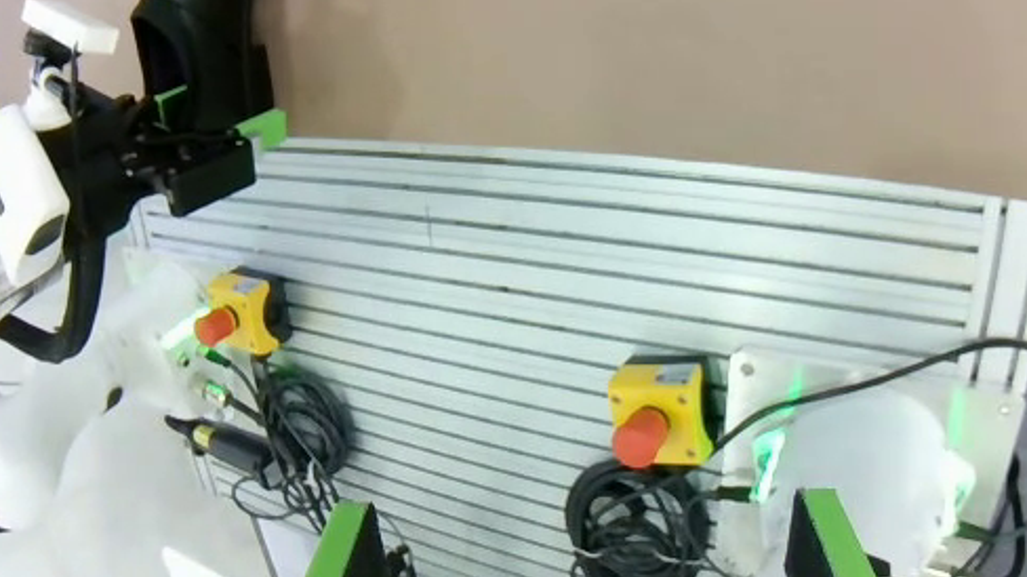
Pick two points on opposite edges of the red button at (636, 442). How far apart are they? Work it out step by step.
True size ≈ 4.9 cm
Edges: (620, 460), (664, 415)
Apparent size = √((664 - 620)² + (460 - 415)²) = 63 px
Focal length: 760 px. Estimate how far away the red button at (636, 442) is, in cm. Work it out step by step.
Depth = focal length × true size / apparent size = 760 × 4.9 / 63 = 59.1 cm
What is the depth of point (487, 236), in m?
0.678
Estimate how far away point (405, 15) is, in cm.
46.6
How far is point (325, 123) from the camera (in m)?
0.527
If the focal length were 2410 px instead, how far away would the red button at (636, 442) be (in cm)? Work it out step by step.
Depth = focal length × true size / apparent size = 2410 × 4.9 / 63 = 187.4 cm
